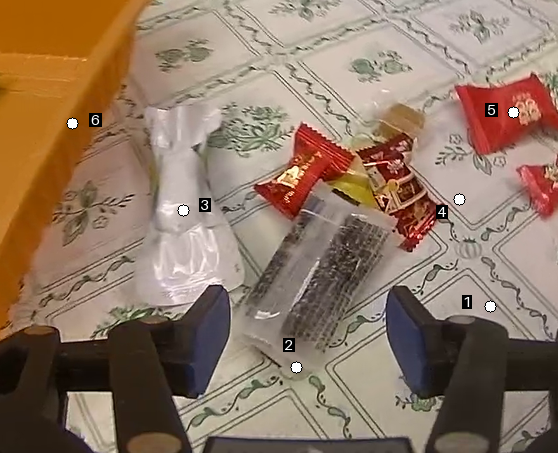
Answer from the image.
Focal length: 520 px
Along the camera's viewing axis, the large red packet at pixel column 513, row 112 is 0.270 m out.
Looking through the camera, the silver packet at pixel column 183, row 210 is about 0.244 m away.
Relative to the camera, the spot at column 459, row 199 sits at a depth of 0.262 m.
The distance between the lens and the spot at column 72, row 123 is 0.249 m.
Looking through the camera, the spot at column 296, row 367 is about 0.209 m away.
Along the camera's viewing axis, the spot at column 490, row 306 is 0.228 m out.
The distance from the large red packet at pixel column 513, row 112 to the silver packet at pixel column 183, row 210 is 0.188 m.
